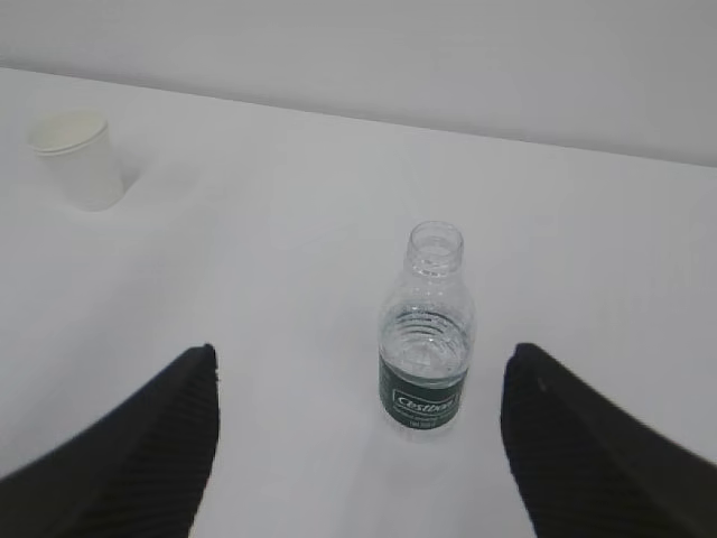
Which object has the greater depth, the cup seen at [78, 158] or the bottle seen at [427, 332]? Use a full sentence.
Of the cup seen at [78, 158] and the bottle seen at [427, 332], the camera is farther from the cup.

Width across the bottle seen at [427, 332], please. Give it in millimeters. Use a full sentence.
The true width of the bottle seen at [427, 332] is 56 mm.

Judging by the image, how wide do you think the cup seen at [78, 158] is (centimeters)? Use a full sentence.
From the image, the width of the cup seen at [78, 158] is estimated at 6.3 cm.

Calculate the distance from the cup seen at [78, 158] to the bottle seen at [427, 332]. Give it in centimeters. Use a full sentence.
The distance from the cup seen at [78, 158] to the bottle seen at [427, 332] is 39.0 cm.

